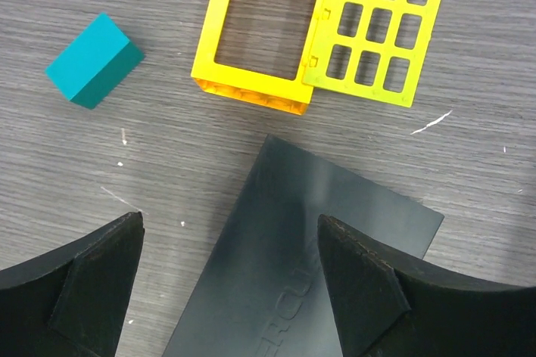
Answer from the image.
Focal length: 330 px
[request] depth from camera for the teal block at column 91, row 67
Report lengths in cm. A rough figure will do. Spell it out.
[reply] nineteen centimetres
[request] The teal block at column 91, row 67: how long? Report lengths in cm. A rough figure will do. Spell it out.
[reply] five centimetres
